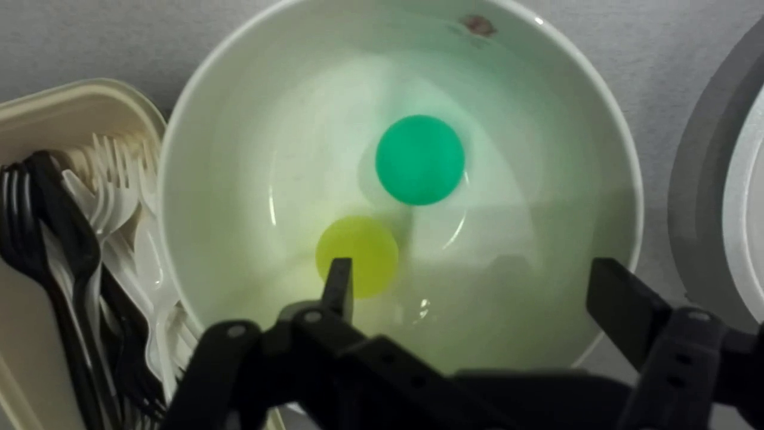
To pick up the green ball at (419, 160), how wide is it across? No need to be exact. Reply in plain English.
roughly 42 mm
What's the spatial distance between the white bowl at (268, 150) and the yellow ball at (373, 260)? No need to be exact. Reply in plain English.
73 mm
Report the depth value at the green ball at (419, 160). No need to be exact. Reply in plain English.
Estimated at 204 mm.
